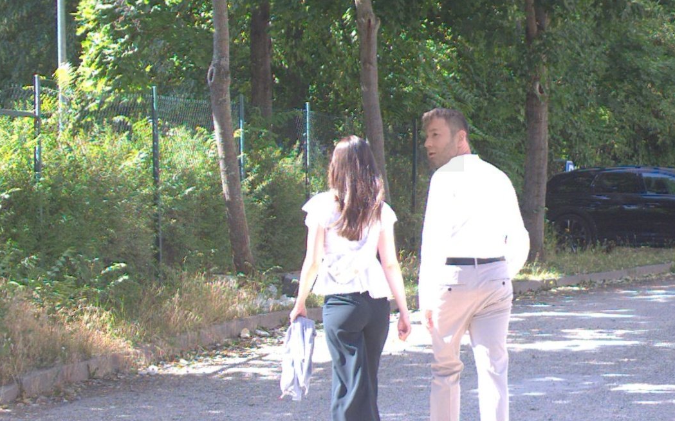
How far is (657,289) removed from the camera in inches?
972

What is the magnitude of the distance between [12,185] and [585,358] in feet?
15.0

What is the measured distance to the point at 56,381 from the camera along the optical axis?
14.2 m

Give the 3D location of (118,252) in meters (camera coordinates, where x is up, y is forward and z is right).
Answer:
(-0.34, 17.74, -1.76)

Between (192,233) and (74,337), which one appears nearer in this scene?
(74,337)

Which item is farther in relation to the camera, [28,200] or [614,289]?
[614,289]

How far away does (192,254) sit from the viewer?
2113cm

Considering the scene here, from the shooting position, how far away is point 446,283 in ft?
32.8

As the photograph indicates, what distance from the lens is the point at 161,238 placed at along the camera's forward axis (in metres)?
19.8

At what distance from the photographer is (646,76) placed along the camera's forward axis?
4008cm

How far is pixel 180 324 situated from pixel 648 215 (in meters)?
19.0

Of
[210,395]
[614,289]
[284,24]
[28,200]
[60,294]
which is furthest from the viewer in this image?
[284,24]

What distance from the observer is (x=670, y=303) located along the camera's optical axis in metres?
22.3

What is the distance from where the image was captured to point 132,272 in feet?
57.9

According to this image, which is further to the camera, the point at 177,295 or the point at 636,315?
the point at 636,315

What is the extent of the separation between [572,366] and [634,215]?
777 inches

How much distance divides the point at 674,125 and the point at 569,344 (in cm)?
2572

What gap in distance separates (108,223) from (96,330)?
113 inches

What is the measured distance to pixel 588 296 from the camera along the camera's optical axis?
23.7 metres

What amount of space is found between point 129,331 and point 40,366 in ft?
6.11

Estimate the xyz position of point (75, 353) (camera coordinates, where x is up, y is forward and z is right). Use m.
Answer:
(-0.96, 15.07, -1.78)

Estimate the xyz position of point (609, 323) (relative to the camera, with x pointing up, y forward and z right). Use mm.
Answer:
(-1011, 19729, 2437)

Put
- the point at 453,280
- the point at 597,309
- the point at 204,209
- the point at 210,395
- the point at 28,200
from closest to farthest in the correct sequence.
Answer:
the point at 453,280, the point at 210,395, the point at 28,200, the point at 204,209, the point at 597,309
